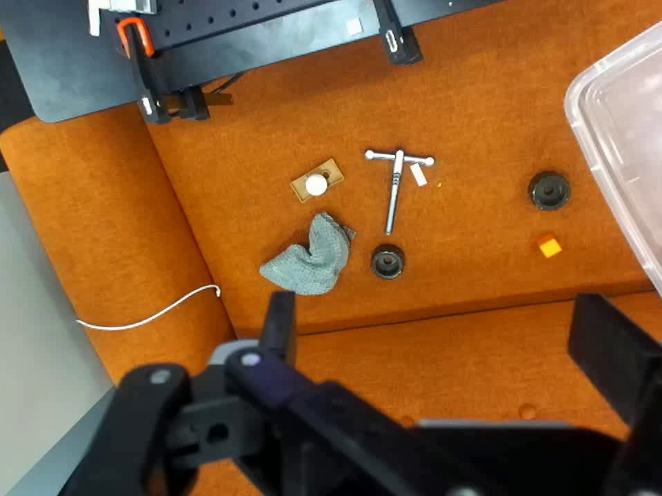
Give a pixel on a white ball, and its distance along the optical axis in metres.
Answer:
[316, 184], 0.852 metres

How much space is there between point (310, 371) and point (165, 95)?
546 mm

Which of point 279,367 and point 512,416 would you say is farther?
point 512,416

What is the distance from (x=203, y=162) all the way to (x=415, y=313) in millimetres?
475

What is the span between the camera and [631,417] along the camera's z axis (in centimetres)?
12.8

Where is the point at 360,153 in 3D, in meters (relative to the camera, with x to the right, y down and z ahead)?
(0.051, -0.159, 0.849)

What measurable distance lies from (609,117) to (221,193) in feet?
2.142

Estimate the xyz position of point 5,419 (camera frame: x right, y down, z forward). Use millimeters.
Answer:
(-505, 266, 799)

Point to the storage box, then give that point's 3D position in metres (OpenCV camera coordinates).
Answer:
(619, 206), at (0.396, -0.057, 0.686)

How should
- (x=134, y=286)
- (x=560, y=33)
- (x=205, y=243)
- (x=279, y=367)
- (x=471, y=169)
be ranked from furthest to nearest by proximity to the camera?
(x=205, y=243), (x=134, y=286), (x=471, y=169), (x=560, y=33), (x=279, y=367)

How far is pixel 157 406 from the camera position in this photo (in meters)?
0.098

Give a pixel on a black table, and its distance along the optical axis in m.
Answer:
[287,54], 0.529 m

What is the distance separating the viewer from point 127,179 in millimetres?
866

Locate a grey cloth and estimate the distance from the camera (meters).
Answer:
(312, 257), 0.892 meters

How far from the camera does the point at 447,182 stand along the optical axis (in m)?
0.841

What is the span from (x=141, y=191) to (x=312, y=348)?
1.378 feet

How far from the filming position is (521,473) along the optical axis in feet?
0.274

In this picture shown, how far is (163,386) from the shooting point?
104 mm

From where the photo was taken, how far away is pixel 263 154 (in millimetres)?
881

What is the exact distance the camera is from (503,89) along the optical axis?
2.544 ft

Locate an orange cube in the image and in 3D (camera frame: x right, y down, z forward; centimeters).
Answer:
(549, 246), at (36.2, -0.3, 82.6)

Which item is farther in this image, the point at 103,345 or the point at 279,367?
the point at 103,345
